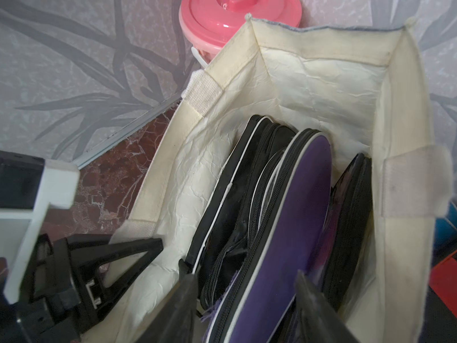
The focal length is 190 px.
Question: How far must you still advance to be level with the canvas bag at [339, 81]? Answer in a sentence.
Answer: The forward offset of the canvas bag at [339, 81] from the gripper's fingertips along the tool axis is 14.2 centimetres.

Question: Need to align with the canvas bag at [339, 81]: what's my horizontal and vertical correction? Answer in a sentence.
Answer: The end effector points straight at the canvas bag at [339, 81] after shifting 9.0 centimetres right and 7.8 centimetres up.

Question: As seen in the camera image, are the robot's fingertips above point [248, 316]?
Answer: Yes.

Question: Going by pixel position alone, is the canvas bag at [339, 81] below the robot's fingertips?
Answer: No.

